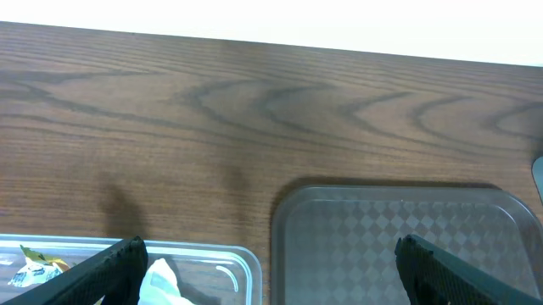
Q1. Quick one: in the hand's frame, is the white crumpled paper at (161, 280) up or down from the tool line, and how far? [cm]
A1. down by 15.2

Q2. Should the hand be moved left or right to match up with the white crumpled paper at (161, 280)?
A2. left

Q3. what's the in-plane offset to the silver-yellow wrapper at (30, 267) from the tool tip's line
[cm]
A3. left by 22.8 / down by 13.8

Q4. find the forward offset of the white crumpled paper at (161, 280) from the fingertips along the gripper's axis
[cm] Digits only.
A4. 10.9

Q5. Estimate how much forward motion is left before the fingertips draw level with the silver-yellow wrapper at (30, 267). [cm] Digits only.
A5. 11.2

